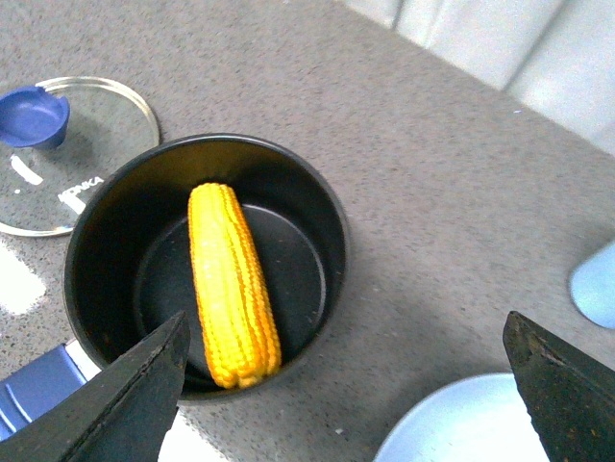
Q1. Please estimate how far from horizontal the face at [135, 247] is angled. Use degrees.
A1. 83

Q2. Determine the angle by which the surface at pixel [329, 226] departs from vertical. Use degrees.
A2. 2

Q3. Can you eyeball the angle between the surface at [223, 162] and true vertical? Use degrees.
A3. 4

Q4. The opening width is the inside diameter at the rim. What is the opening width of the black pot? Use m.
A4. 0.160

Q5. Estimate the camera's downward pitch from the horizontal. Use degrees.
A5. 64

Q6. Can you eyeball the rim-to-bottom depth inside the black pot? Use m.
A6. 0.081

